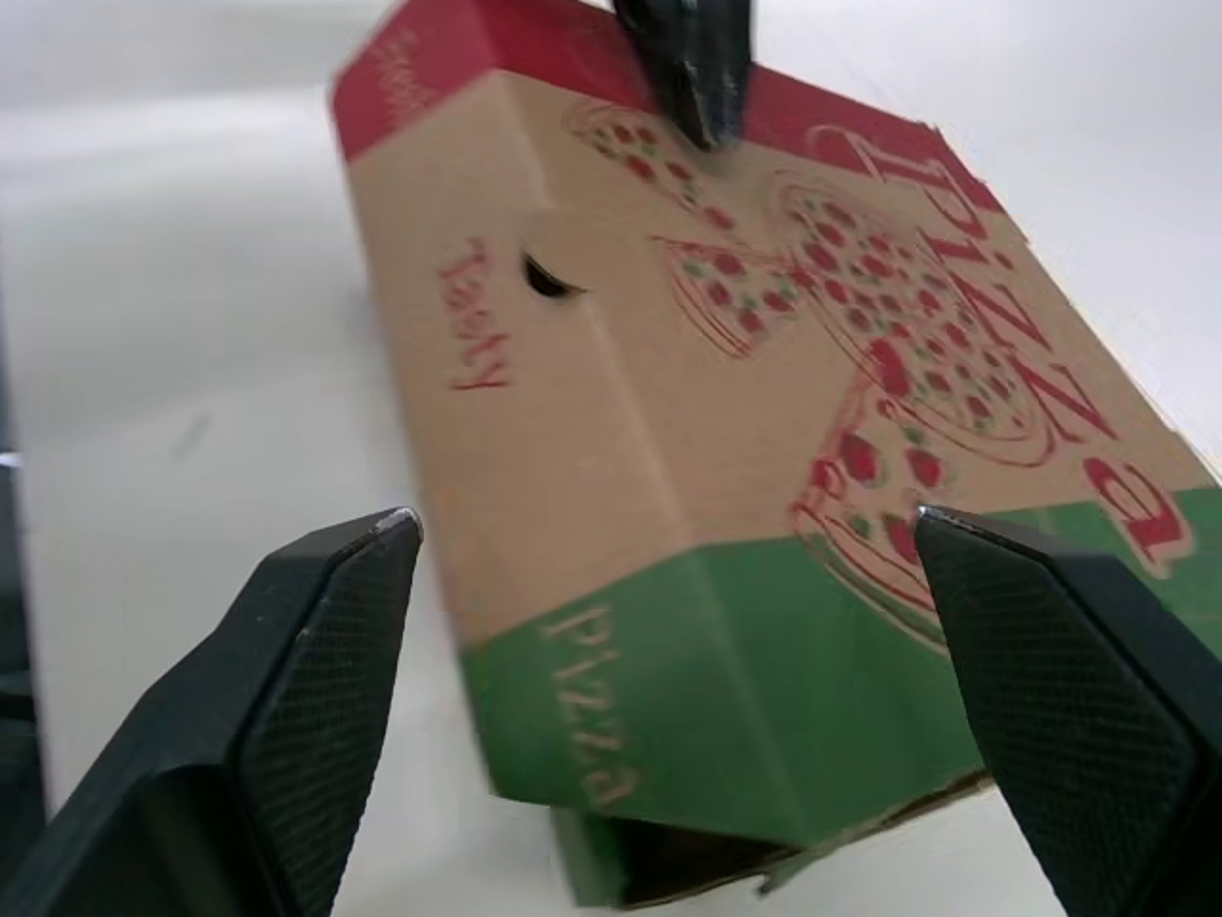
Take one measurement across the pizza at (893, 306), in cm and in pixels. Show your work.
Physical size ~ 9.8 cm
Edges: (790, 182), (1024, 464)
Size in pixels = sqrt((1024 - 790)**2 + (464 - 182)**2) = 366 px
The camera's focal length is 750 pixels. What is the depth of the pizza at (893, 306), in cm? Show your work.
Distance from the camera = focal length * physical size / size in pixels = 750 * 9.8 / 366 = 20.1 cm
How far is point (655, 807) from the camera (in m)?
0.104
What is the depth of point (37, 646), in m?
0.183
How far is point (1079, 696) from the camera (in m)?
0.069
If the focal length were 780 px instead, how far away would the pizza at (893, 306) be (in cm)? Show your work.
Distance from the camera = focal length * physical size / size in pixels = 780 * 9.8 / 366 = 20.9 cm
